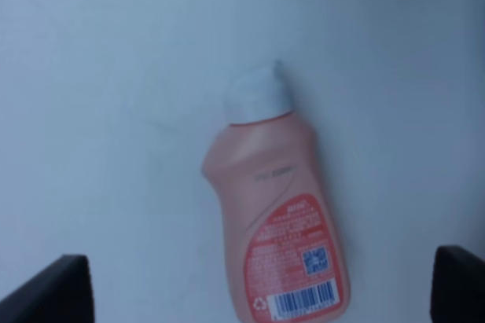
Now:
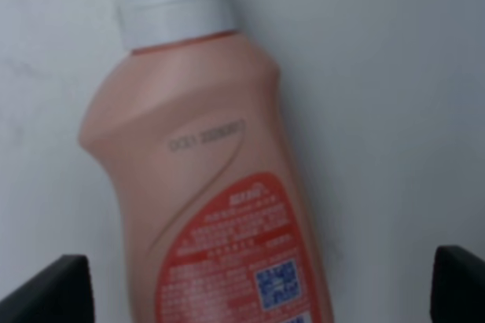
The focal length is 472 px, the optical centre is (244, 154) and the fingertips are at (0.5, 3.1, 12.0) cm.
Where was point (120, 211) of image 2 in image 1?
[223, 214]
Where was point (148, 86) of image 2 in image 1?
[241, 145]
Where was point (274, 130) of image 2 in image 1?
[313, 168]
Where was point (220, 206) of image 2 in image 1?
[282, 212]
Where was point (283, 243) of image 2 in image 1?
[318, 235]
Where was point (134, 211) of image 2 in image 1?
[232, 214]
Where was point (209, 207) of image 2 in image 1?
[275, 213]
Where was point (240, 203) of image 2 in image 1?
[293, 211]
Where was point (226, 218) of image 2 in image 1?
[285, 219]
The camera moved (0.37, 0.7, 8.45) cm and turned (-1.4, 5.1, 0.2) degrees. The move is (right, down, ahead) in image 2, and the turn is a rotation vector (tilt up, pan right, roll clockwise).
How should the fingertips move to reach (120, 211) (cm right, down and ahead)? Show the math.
Match in image 1: (223, 214)
Lens distortion: small
Corrected for the turn = (223, 214) rotated by (1.4, -5.1, -0.2) degrees = (181, 203)
Parallax in x = 181 - 120 = 61 px
Pixels from centre = 181 - 244 = -63 px
Depth = (focal length * move right - pixels from centre * move ahead) / parallax = (472 * 0.37 - (-63) * 8.45) / 61 = (174.64 - (-532.35)) / 61 = 706.99 / 61 = 11.6 cm
Right of the camera = (x - centre x) * depth / focal length = (120 - 244) * 11.6 / 472 = -3.0 cm
Down from the camera = (y - centre y) * depth / focal length = (211 - 154) * 11.6 / 472 = 1.4 cm
From the fingertips = (right, down, depth) - fingertips = (-3.0, 1.4, 11.6) - (0.5, 3.1, 12.0) = (-3.5, -1.7, -0.4) cm
Between the fingers? maybe
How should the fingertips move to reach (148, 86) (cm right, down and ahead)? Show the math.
Match in image 1: (241, 145)
Lens distortion: small
Corrected for the turn = (241, 145) rotated by (1.4, -5.1, -0.2) degrees = (199, 133)
Parallax in x = 199 - 148 = 51 px
Pixels from centre = 199 - 244 = -45 px
Depth = (focal length * move right - pixels from centre * move ahead) / parallax = (472 * 0.37 - (-45) * 8.45) / 51 = (174.64 - (-380.25)) / 51 = 554.89 / 51 = 10.9 cm
Right of the camera = (x - centre x) * depth / focal length = (148 - 244) * 10.9 / 472 = -2.2 cm
Down from the camera = (y - centre y) * depth / focal length = (86 - 154) * 10.9 / 472 = -1.6 cm
From the fingertips = (right, down, depth) - fingertips = (-2.2, -1.6, 10.9) - (0.5, 3.1, 12.0) = (-2.7, -4.7, -1.1) cm
Between the fingers? no
